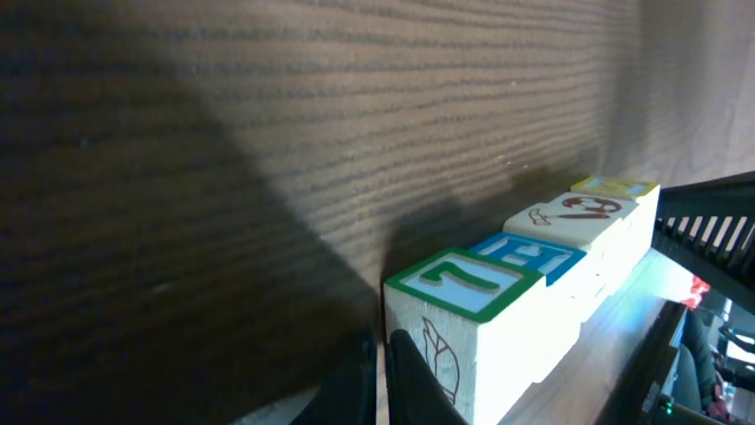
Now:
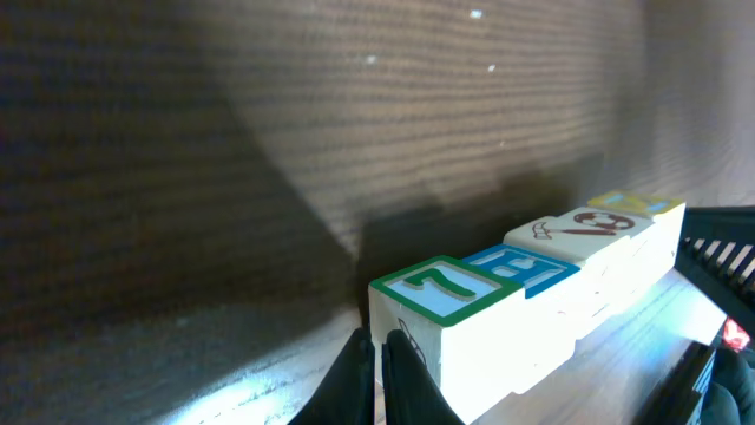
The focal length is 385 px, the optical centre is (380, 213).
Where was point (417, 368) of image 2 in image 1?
on the gripper
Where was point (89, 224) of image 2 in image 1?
[20, 151]
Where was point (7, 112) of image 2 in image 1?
out of view
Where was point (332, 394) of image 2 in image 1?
on the gripper
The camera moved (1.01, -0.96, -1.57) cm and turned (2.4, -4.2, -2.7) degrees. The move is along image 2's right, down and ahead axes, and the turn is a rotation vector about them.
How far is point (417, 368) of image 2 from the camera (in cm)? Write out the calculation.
In image 1: it moves with the camera, so can't triangulate
Estimated depth ≈ 7.1 cm
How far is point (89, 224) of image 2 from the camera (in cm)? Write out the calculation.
In image 1: (20, 151)
Lens distortion: small
Corrected for the turn = (20, 151) rotated by (-2.4, 4.2, 2.7) degrees = (74, 156)
Disparity in y = 156 - 224 = -68 px
Pixels from centre = 156 - 213 = -57 px
Depth = (focal length × move down - pixels from centre × move ahead) / disparity = (385 × (-0.96) - (-57) × (-1.57)) / (-68) = (-369.6 - 89.49) / (-68) = -459.09 / (-68) = 6.8 cm
